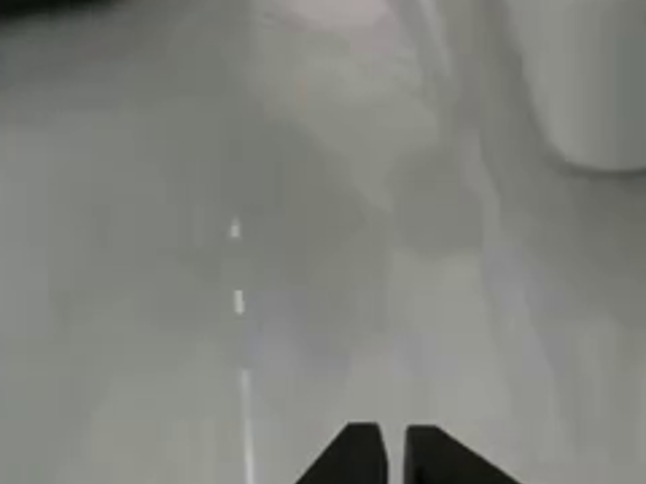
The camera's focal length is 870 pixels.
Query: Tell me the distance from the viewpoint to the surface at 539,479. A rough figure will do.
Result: 10 in
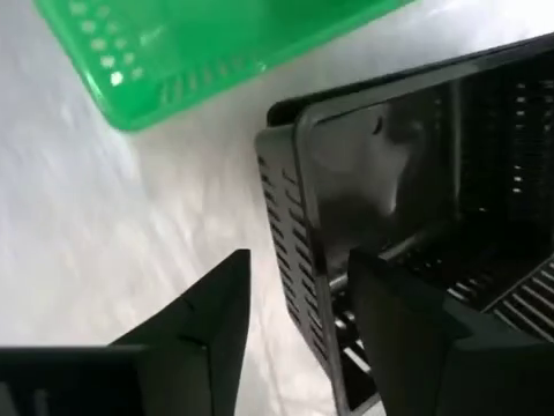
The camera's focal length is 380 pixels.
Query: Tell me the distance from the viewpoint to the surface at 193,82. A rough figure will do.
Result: 6 in
